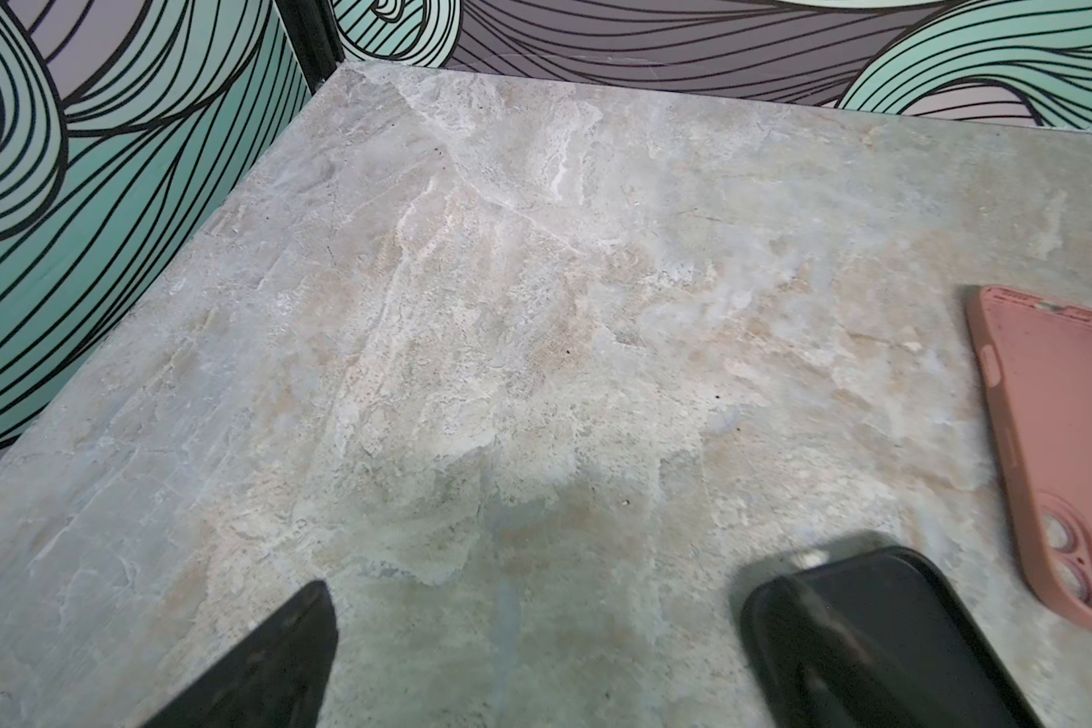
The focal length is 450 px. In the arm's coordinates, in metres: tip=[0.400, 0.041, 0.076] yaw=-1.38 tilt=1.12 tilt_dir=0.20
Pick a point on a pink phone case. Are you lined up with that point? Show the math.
Pink phone case: at (1066, 489)
Spot straight below the gripper: (547, 641)
Error right in the picture ≈ 0.207 m
Error up in the picture ≈ 0.045 m
Picture right, in the arm's axes = (cos(yaw), sin(yaw)) = (cos(-1.38), sin(-1.38)) = (0.190, -0.982)
Picture up, in the arm's axes = (-sin(yaw), cos(yaw)) = (0.982, 0.190)
Move = error right * picture right + error up * picture up = 0.207 * (0.190, -0.982) + 0.045 * (0.982, 0.190) = (0.084, -0.195) m
New position = tip + move = (0.400, 0.041) + (0.084, -0.195) = (0.484, -0.154) m
Length of the move = sqrt(0.084^2 + (-0.195)^2) = 0.212 m
Lined up (within 0.02 m)? 0.212 >= 0.02, so no
